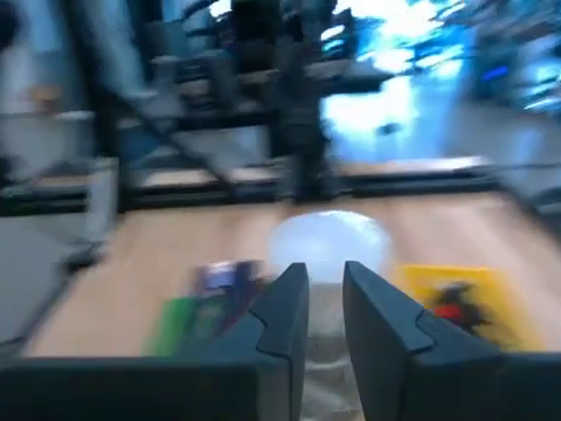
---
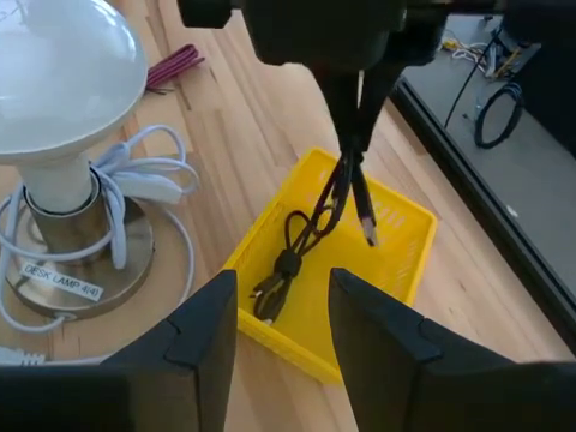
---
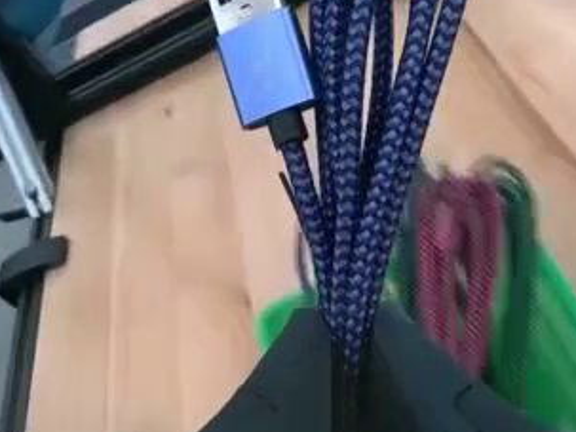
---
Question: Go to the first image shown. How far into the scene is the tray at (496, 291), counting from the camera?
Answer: Around 41.3 centimetres.

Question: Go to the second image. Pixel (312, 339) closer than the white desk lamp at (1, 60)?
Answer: No.

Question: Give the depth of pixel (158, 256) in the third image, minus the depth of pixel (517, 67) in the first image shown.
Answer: -340.6 centimetres.

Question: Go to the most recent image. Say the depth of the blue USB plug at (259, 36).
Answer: Around 9.4 centimetres.

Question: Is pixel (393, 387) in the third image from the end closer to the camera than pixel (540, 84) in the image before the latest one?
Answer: Yes.

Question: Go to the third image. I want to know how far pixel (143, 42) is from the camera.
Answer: Around 55.5 centimetres.

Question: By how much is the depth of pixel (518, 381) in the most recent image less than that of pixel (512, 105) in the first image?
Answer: 373.0 centimetres.

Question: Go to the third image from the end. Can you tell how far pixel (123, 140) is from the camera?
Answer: Around 66.6 centimetres.

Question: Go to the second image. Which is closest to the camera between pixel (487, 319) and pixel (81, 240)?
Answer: Pixel (81, 240).

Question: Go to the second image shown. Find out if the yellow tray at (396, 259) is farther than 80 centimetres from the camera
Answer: No.

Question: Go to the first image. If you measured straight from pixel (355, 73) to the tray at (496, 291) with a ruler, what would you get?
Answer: Around 28.6 centimetres.

